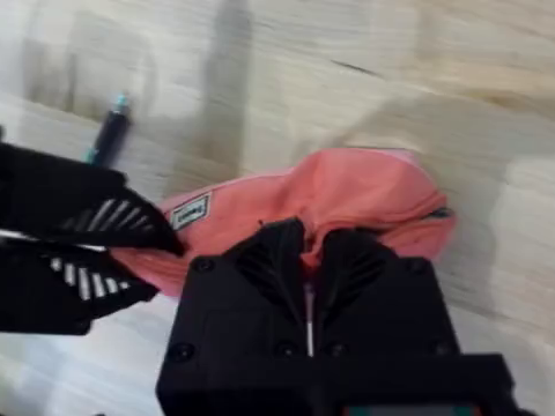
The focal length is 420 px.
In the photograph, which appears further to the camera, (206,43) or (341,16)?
(206,43)

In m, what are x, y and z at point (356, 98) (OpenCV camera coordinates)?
(0.054, -0.075, 0.285)

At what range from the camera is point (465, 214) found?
0.276m

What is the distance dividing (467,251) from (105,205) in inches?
8.94

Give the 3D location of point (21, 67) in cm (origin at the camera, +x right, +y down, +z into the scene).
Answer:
(-20.5, -11.3, 35.3)

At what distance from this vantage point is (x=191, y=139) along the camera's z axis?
32.3 centimetres

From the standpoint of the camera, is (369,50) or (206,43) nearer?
(369,50)

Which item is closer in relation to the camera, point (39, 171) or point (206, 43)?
point (39, 171)

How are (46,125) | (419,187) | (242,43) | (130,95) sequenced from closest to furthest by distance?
(419,187) → (242,43) → (130,95) → (46,125)

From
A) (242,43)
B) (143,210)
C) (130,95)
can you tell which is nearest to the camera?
(143,210)

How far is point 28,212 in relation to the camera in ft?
0.693

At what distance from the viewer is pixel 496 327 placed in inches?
11.07

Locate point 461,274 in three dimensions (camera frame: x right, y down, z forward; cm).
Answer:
(12.6, 4.6, 28.3)

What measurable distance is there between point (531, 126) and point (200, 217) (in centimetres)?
21.4

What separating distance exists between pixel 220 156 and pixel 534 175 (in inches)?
8.52

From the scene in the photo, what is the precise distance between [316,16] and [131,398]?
33.9cm

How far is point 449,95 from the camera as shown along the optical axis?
0.881ft

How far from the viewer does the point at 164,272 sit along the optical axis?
0.788 ft

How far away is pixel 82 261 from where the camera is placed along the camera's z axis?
23.1cm

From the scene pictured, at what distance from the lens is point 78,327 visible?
0.224 meters

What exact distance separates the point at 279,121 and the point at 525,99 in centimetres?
16.2

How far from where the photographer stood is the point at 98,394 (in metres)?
0.380

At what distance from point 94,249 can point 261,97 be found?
0.150 m
